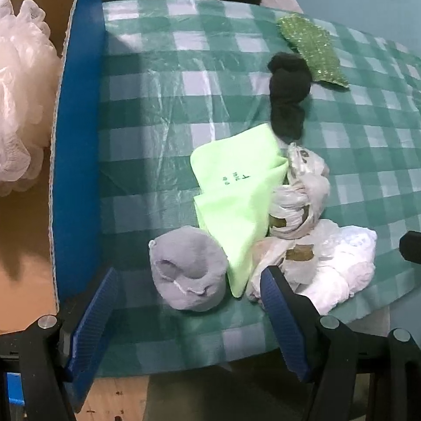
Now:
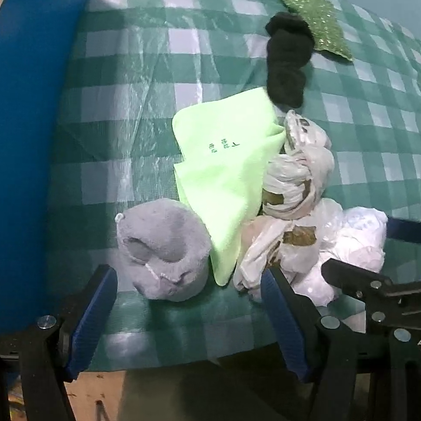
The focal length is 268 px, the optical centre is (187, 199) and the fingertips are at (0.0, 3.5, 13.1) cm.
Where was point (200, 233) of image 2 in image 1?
[219, 254]
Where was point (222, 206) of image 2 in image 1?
[236, 230]
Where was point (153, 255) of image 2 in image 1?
[180, 274]
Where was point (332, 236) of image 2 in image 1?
[329, 252]
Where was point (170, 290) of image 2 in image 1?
[195, 301]
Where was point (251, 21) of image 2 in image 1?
[254, 59]
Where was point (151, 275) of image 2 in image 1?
[178, 290]
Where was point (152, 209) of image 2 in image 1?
[178, 236]
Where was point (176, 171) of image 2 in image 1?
[195, 202]
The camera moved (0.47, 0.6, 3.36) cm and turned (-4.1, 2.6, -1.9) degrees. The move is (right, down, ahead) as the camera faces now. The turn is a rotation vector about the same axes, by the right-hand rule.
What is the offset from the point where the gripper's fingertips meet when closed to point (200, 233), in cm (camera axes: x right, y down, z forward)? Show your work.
Same point in image 1: (219, 254)
Lens distortion: small
Corrected for the turn = (219, 254) rotated by (4.1, -2.6, 1.9) degrees = (205, 235)
Disparity in x = 205 − 200 = 5 px, too small to triangulate
Depth by eye ≈ 13.9 cm
Right of the camera = (x − centre x) × depth / focal length = (200 − 187) × 13.9 / 268 = 0.7 cm
Down from the camera = (y − centre y) × depth / focal length = (233 − 199) × 13.9 / 268 = 1.8 cm
Offset = (right, down, depth) − fingertips = (0.7, 1.8, 13.9) − (0.0, 3.5, 13.1) = (0.7, -1.7, 0.8) cm
Between the fingers? maybe
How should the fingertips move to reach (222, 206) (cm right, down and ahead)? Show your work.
Same point in image 1: (236, 230)
Lens distortion: small
Corrected for the turn = (236, 230) rotated by (4.1, -2.6, 1.9) degrees = (223, 212)
Disparity in y = 212 − 206 = 6 px, too small to triangulate
Depth by eye ≈ 17.0 cm
Right of the camera = (x − centre x) × depth / focal length = (222 − 187) × 17.0 / 268 = 2.2 cm
Down from the camera = (y − centre y) × depth / focal length = (206 − 199) × 17.0 / 268 = 0.4 cm
Offset = (right, down, depth) − fingertips = (2.2, 0.4, 17.0) − (0.0, 3.5, 13.1) = (2.2, -3.1, 3.9) cm
Between the fingers? no
